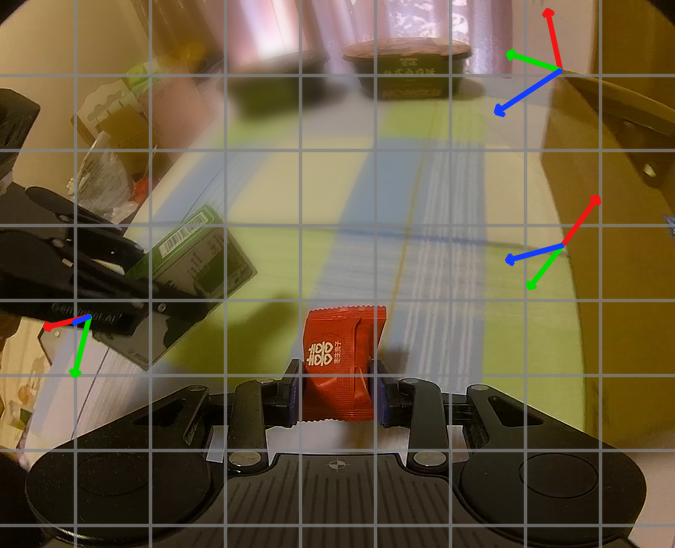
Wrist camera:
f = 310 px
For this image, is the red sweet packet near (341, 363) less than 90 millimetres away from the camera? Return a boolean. False
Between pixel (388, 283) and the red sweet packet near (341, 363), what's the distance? 150 millimetres
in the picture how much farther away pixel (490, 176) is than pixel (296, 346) 59 millimetres
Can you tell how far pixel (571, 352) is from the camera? 190 millimetres
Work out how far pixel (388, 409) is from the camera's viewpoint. 90 millimetres
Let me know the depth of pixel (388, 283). 260 millimetres
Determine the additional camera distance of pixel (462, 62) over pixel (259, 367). 118 millimetres
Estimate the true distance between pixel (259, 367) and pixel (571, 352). 243 millimetres
